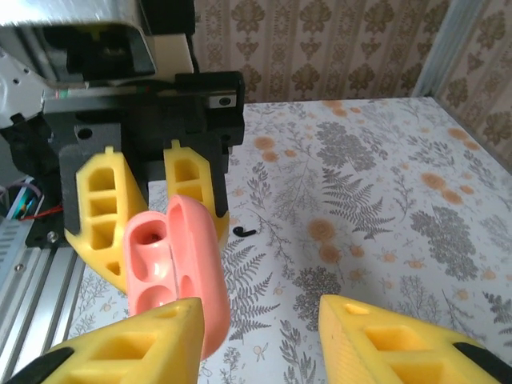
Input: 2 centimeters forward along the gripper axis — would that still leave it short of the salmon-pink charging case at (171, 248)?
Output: Yes
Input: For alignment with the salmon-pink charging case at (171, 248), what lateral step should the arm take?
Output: Roughly 3.6 centimeters left.
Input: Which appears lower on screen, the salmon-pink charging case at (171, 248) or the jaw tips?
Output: In the photo, the jaw tips appear lower than the salmon-pink charging case at (171, 248).
